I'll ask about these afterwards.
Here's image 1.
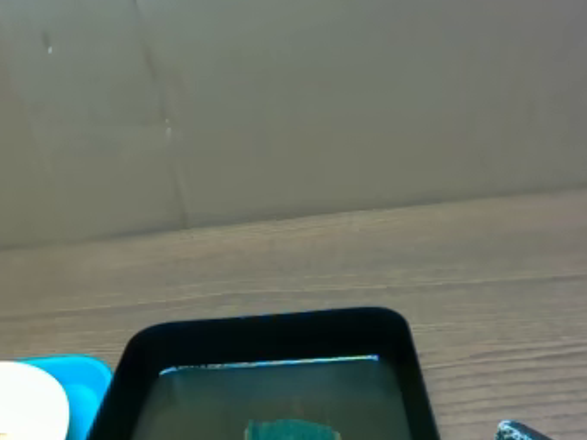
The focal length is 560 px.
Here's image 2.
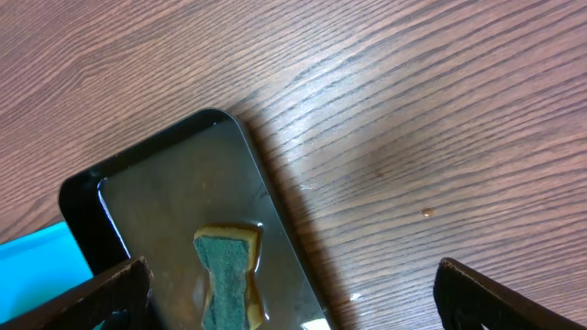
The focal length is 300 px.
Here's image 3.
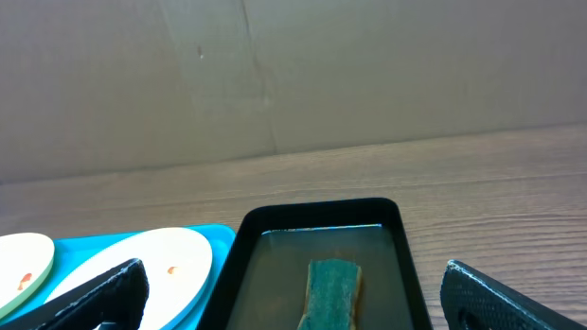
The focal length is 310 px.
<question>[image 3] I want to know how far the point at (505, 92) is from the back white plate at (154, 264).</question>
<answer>Straight line: 0.626 m.</answer>
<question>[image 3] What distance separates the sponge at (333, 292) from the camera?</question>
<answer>Estimated at 0.276 m.</answer>
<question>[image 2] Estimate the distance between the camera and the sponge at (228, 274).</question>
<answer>The sponge at (228, 274) sits about 0.254 m away.</answer>
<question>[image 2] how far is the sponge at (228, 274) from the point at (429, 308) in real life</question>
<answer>Estimated: 0.175 m.</answer>
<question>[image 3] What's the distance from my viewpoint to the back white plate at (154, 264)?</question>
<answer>The back white plate at (154, 264) sits about 0.391 m away.</answer>
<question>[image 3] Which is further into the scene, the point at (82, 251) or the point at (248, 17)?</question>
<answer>The point at (248, 17), I'd say.</answer>
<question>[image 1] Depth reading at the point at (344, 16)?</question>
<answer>Its depth is about 0.547 m.</answer>
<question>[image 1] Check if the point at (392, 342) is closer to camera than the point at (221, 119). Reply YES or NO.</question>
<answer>YES</answer>
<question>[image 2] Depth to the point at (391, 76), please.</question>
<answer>0.229 m, roughly.</answer>
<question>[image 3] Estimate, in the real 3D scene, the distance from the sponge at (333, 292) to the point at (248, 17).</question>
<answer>Somewhere around 0.466 m.</answer>
